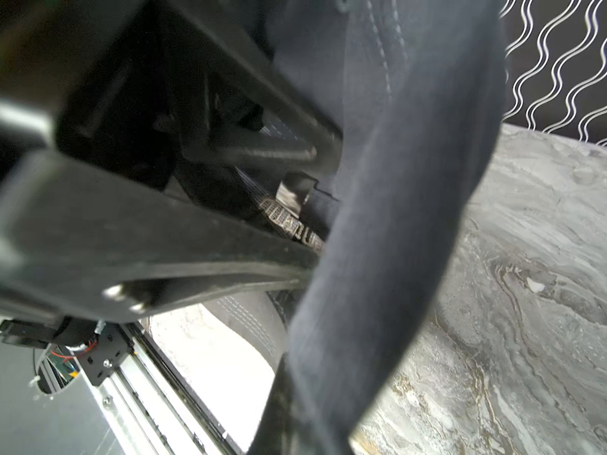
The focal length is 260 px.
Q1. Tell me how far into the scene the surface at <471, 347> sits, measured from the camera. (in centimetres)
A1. 34.7

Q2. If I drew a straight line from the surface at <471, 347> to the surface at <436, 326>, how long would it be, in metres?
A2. 0.046

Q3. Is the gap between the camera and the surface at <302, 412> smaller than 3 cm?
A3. no

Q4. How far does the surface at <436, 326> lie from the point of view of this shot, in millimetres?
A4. 367

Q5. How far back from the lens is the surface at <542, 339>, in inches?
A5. 13.3

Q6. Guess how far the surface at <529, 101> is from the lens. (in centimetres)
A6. 49.3

